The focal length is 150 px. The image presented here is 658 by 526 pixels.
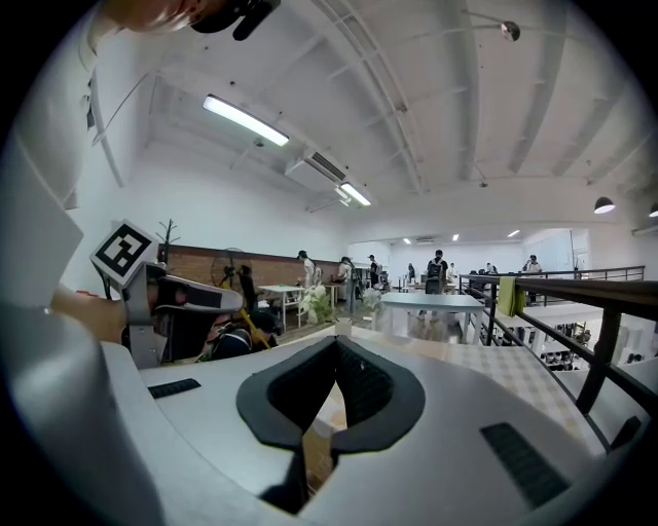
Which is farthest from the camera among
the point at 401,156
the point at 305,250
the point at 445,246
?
the point at 445,246

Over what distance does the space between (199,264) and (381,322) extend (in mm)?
3561

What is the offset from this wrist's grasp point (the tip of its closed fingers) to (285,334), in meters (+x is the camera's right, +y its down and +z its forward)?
(-0.761, 1.132, 2.185)

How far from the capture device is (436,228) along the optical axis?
12.228ft

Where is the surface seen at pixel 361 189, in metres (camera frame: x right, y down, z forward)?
(0.720, -1.822, 3.725)

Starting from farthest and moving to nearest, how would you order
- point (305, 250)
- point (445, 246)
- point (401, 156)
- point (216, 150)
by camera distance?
point (445, 246), point (305, 250), point (401, 156), point (216, 150)

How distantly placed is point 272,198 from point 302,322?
2749 mm

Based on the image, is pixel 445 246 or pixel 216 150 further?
pixel 445 246

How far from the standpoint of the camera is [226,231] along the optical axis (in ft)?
8.28

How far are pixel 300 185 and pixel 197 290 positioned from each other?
392.0 centimetres

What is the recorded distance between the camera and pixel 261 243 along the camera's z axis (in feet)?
10.13

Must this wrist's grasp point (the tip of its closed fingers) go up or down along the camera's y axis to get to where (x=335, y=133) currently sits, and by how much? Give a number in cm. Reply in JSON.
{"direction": "up", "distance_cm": 221.9}

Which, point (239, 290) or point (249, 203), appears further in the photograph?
point (249, 203)

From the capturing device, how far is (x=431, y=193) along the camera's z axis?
3732 mm

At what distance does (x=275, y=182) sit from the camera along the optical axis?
10.590 ft

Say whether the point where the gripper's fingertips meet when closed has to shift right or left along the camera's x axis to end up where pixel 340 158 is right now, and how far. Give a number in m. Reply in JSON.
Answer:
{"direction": "right", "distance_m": 0.163}

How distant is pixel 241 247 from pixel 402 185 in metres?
4.15

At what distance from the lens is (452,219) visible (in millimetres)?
3448

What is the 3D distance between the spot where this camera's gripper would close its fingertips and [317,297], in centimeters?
61.2

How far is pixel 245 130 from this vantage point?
5.986 feet

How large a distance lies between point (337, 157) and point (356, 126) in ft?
2.69

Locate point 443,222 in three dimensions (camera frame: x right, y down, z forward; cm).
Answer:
(297.7, -103.4, 360.7)

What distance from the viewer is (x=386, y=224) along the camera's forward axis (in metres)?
4.58

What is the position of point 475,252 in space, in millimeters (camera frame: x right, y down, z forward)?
(4575, -273, 3949)

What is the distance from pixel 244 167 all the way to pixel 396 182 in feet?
11.73

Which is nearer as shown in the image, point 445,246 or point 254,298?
point 254,298

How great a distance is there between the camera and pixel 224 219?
8.147 feet
